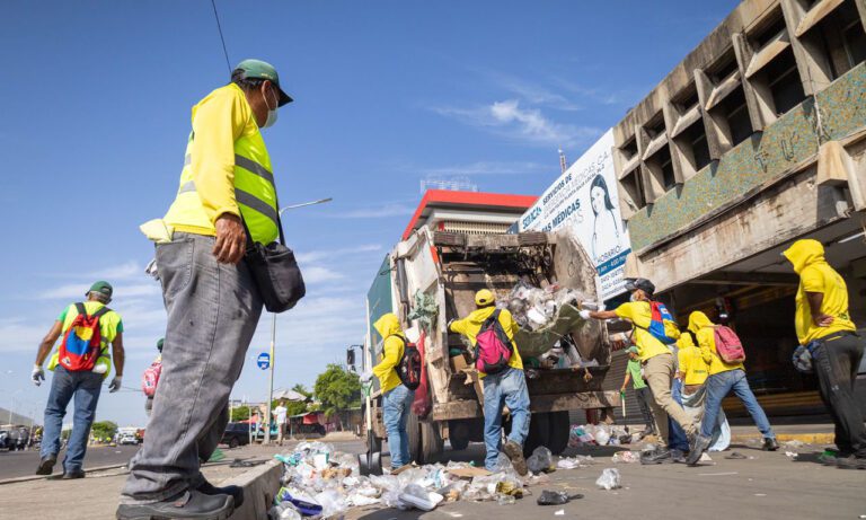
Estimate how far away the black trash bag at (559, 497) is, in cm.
372.1
